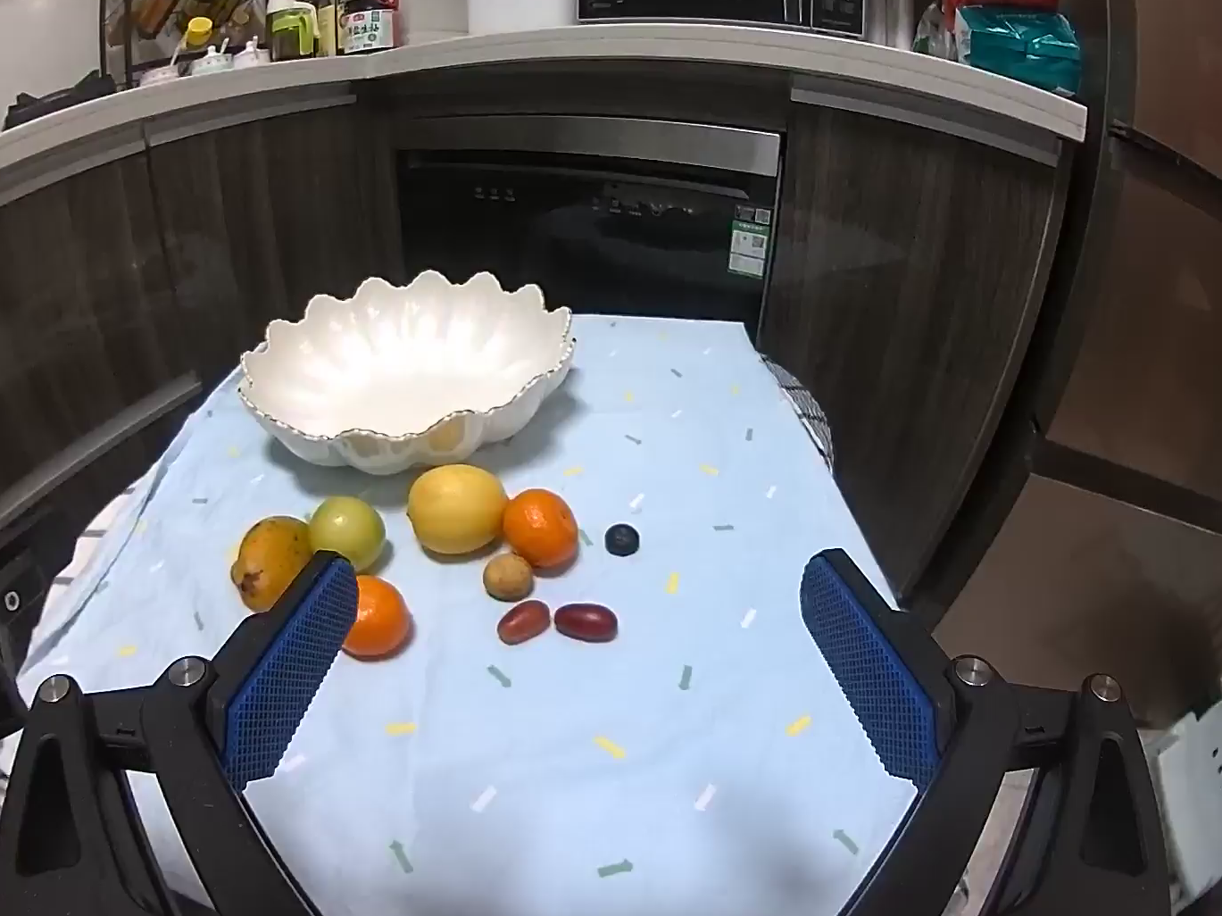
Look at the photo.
Q: If the built-in dishwasher at (589, 227) and the mandarin at (377, 617) swapped places, which one would move rightward in the picture, the built-in dishwasher at (589, 227) or the mandarin at (377, 617)?
a) the mandarin b) the built-in dishwasher
A: a) the mandarin
Q: Sorting by position in the frame with the lowest in the image listed first, which of the mandarin at (377, 617) or the built-in dishwasher at (589, 227) comes first?
a) the built-in dishwasher b) the mandarin
A: b) the mandarin
Q: Which one, the built-in dishwasher at (589, 227) or the mandarin at (377, 617), is not the rightmost of the two?
a) the mandarin b) the built-in dishwasher
A: a) the mandarin
Q: If the image is revealed gradually from the bottom up, which of the built-in dishwasher at (589, 227) or the single blueberry at (622, 539) appears last?
a) the single blueberry b) the built-in dishwasher
A: b) the built-in dishwasher
